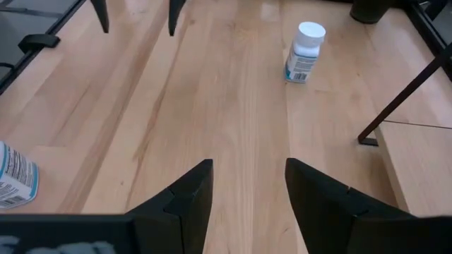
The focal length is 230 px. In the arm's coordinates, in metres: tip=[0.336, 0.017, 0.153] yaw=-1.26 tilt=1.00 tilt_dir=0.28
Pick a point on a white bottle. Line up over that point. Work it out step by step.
White bottle: pixel (305, 49)
Spot straight below the gripper: (230, 238)
Error right in the image ≈ 0.106 m
Error up in the image ≈ 0.240 m
Image right, in the arm's axes = (cos(yaw), sin(yaw)) = (cos(-1.26), sin(-1.26)) = (0.306, -0.952)
Image up, in the arm's axes = (-sin(yaw), cos(yaw)) = (0.952, 0.306)
Move = error right * image right + error up * image up = 0.106 * (0.306, -0.952) + 0.240 * (0.952, 0.306) = (0.261, -0.027) m
Target = tip + move = (0.336, 0.017) + (0.261, -0.027) = (0.597, -0.010) m
Distance to move = sqrt(0.261^2 + (-0.027)^2) = 0.262 m
Already lined up (within 0.02 m)? 0.262 >= 0.02, so no
